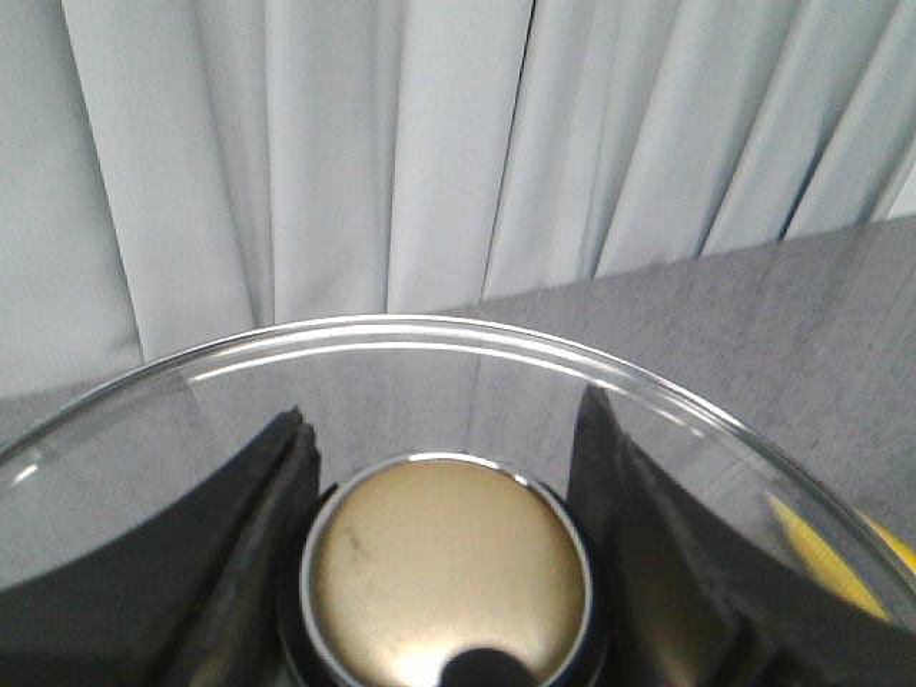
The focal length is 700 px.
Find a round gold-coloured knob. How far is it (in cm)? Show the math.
Position in the image: (445, 578)
Opposite edges: (301, 570), (591, 570)
Apparent span = 591 - 301 = 290 px
Physical span ≈ 3.9 cm
Depth = focal length * physical span / apparent span = 700 * 3.9 / 290 = 9.4 cm
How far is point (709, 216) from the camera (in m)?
0.72
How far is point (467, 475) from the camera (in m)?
0.11
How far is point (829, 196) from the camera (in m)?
0.78
